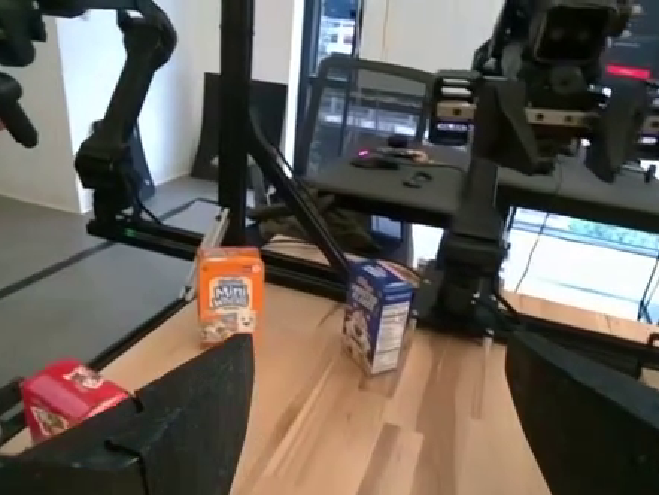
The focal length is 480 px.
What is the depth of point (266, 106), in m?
3.486
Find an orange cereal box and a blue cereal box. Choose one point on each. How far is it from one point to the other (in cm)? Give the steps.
Orange cereal box: at (230, 291), depth ≈ 57.2 cm
Blue cereal box: at (379, 289), depth ≈ 54.8 cm
Difference across the image ≈ 17.4 cm
Depth difference = 57.2 - 54.8 = 2.4 cm
Total distance = √(difference across the image² + depth difference²) = √(17.4² + 2.4²) = 17.6 cm
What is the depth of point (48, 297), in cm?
213.3
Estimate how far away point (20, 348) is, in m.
1.800
